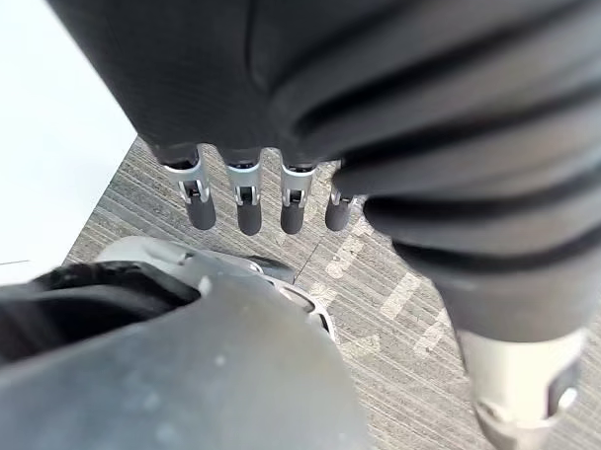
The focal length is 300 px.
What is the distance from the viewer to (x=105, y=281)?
14.0 cm

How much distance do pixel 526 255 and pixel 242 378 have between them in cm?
8.6

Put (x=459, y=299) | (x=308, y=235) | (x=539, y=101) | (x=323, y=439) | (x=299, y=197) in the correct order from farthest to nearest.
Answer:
(x=308, y=235), (x=299, y=197), (x=323, y=439), (x=459, y=299), (x=539, y=101)

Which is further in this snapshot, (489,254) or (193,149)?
(193,149)

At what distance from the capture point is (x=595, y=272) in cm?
6.0

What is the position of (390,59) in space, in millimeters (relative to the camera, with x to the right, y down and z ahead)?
(16, -29, 53)

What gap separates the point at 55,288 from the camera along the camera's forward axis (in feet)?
0.399

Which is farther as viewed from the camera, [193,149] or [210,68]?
[193,149]

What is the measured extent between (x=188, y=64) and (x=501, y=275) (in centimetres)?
7.9

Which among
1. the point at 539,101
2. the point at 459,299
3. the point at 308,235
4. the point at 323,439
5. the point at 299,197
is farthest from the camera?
the point at 308,235

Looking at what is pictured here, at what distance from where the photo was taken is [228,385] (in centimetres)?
9.2

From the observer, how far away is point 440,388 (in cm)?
71.4

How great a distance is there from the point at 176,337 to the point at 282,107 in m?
0.077

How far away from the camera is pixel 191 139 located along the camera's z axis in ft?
0.292

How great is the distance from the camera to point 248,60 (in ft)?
0.201

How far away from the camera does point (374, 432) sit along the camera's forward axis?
0.723 m

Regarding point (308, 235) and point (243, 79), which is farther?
point (308, 235)

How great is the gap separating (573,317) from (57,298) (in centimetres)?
14.4

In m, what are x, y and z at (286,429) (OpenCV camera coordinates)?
(-0.005, 0.066, 0.095)

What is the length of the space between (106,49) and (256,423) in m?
0.103

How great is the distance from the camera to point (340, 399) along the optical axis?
0.126 m

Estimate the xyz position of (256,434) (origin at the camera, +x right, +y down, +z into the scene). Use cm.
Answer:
(-1.3, 6.3, 8.7)

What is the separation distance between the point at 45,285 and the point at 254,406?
100mm
